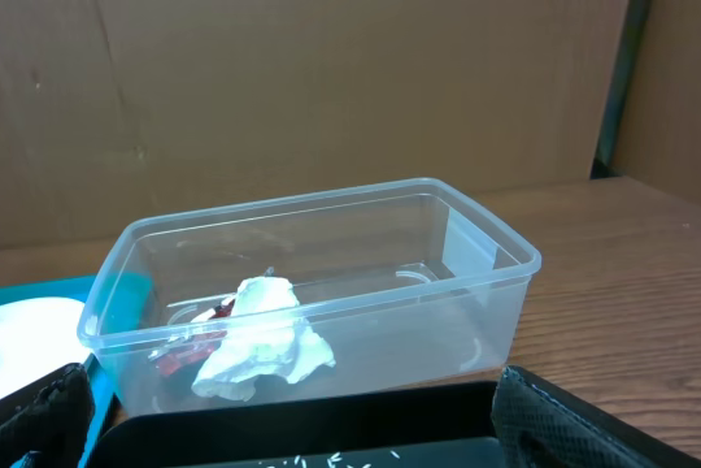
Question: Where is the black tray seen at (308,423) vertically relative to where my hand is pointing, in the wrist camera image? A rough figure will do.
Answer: To line the gripper up with the black tray seen at (308,423) in its own frame, it must move 15 centimeters down.

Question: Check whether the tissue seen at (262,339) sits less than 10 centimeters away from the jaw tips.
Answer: nope

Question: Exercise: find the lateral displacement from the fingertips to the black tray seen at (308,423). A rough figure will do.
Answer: The left-right offset of the black tray seen at (308,423) with respect to the end effector is 1 centimeter right.

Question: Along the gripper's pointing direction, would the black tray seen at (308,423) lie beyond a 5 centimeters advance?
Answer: yep

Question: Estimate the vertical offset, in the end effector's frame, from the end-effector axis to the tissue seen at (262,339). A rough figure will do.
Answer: The gripper's vertical error to the tissue seen at (262,339), expressed in its own frame, is 11 centimeters down.

